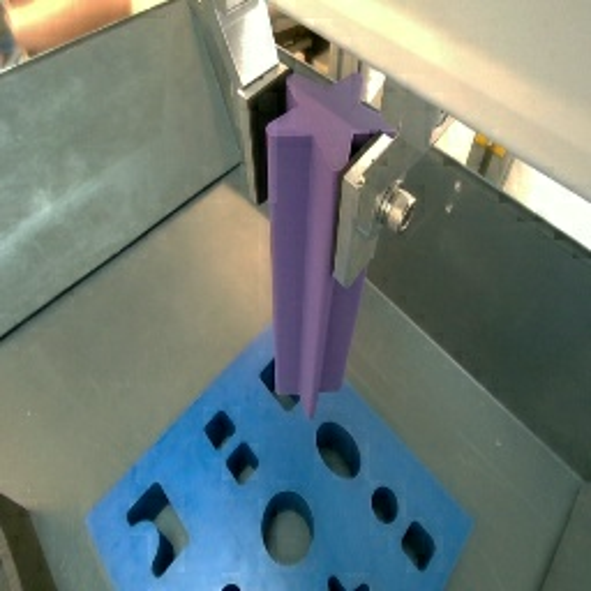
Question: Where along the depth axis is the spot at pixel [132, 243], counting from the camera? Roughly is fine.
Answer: 51 cm

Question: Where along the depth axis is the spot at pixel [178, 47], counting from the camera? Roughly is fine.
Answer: 54 cm

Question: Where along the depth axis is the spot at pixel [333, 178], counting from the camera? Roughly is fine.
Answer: 11 cm

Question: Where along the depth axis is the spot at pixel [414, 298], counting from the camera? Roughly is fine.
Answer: 44 cm

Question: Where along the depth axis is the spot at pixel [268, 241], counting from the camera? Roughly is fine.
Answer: 52 cm

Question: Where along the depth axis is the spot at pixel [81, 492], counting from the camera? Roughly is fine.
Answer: 36 cm

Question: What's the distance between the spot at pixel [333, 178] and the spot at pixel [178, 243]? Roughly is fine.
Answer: 44 cm

